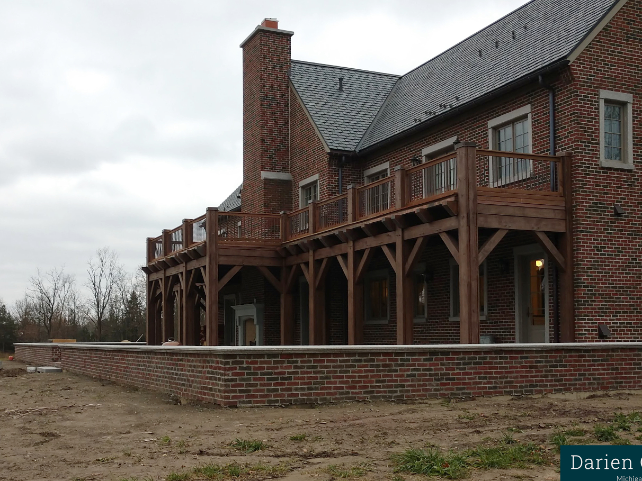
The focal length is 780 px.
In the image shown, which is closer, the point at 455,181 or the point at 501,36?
the point at 455,181

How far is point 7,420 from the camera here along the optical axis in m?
10.6

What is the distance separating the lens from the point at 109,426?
945cm

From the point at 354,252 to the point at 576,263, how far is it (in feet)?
16.7

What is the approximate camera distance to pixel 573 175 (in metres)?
15.0

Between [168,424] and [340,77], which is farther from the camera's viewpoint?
[340,77]

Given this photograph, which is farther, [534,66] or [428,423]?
[534,66]

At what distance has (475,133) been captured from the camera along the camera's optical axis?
58.4 feet

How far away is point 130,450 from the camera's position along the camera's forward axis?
7.78 m

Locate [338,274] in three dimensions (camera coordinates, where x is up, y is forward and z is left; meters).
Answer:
(-0.97, 22.44, -0.49)

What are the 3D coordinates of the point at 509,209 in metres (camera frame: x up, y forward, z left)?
(0.57, 14.28, -3.42)

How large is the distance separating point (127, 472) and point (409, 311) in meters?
9.64

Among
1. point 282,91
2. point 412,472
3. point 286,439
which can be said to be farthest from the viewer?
point 282,91

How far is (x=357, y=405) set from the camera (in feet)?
33.5

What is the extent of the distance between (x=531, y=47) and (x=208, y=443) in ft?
42.1

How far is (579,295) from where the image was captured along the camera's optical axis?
14767 millimetres

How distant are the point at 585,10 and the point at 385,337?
926 cm

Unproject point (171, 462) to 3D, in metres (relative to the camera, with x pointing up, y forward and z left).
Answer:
(-2.02, 7.10, 1.36)

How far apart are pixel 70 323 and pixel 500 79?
55948 millimetres

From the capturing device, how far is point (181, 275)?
2412cm

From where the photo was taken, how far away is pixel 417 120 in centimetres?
2005

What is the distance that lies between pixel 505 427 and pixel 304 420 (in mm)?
2280

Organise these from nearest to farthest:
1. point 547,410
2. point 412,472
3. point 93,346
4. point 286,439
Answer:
point 412,472, point 286,439, point 547,410, point 93,346
